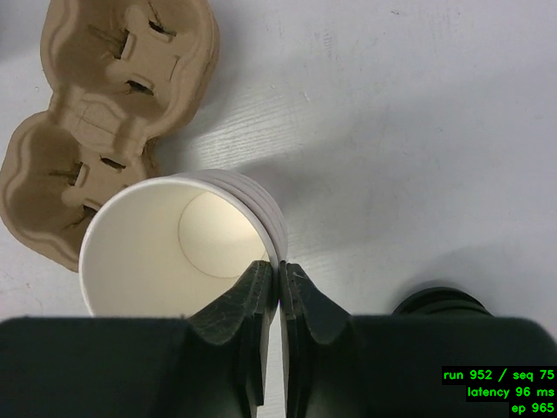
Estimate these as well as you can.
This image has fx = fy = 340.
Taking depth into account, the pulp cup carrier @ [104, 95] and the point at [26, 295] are twenty-three centimetres apart.
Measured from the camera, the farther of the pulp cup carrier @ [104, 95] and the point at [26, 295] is the point at [26, 295].
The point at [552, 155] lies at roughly twenty-seven centimetres from the camera.
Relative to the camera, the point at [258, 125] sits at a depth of twenty-eight centimetres.
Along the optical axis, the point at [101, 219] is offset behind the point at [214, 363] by ten centimetres.
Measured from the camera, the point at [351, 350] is three centimetres away.
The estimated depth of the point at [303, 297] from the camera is nine centimetres.
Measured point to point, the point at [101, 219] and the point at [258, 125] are seventeen centimetres apart.
